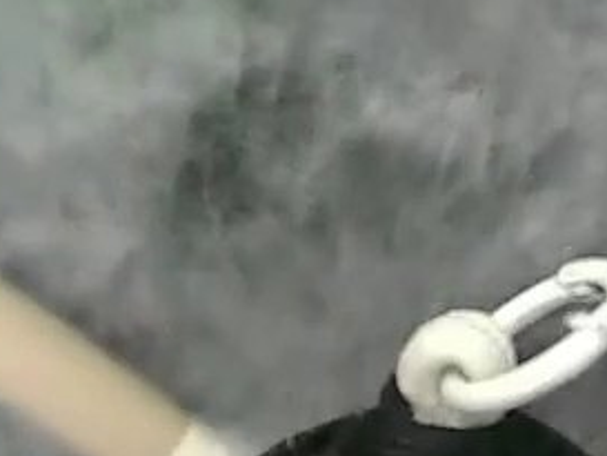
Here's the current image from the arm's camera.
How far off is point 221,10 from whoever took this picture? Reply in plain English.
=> Somewhere near 4.4 inches.
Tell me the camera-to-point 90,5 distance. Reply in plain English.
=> I'd estimate 4.5 inches.
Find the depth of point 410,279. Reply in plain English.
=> Around 4.6 inches.
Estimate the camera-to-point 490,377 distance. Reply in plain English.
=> That's 4.2 inches.
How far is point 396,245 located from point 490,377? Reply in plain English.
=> ~0.8 inches
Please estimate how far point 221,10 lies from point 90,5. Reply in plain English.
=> 0.5 inches
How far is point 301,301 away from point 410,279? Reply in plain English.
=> About 0.5 inches.
